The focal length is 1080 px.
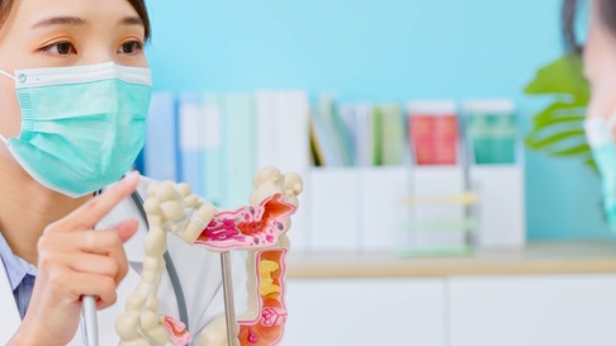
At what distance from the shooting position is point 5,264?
1.37 m

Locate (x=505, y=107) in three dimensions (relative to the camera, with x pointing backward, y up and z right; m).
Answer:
(-2.58, 0.16, 0.47)

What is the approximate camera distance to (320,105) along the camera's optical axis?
8.24 ft

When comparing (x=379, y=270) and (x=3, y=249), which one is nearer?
(x=3, y=249)

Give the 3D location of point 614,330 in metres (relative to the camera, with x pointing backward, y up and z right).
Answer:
(-2.23, -0.33, 0.63)

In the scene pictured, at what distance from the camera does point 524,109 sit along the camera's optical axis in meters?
2.71

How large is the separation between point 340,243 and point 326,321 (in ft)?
0.96

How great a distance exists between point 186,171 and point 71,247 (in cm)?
145

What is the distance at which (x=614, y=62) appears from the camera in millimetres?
853

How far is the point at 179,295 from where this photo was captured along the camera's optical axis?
1336 millimetres

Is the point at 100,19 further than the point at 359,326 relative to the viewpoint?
No

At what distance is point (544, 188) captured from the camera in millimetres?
2718

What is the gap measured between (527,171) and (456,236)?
40 cm

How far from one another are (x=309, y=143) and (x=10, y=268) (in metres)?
1.21

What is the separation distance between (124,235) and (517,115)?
1.78 m

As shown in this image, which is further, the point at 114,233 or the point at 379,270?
the point at 379,270

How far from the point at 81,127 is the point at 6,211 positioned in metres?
0.16

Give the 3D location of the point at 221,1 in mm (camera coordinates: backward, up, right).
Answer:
(-2709, 426, -216)

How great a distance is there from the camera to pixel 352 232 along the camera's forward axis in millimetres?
2476

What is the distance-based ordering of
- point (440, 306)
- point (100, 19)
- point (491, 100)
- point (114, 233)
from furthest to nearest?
1. point (491, 100)
2. point (440, 306)
3. point (100, 19)
4. point (114, 233)

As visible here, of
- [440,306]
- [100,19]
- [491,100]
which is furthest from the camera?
[491,100]

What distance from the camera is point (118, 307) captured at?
1.38 metres

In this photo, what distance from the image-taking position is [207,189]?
8.23 ft
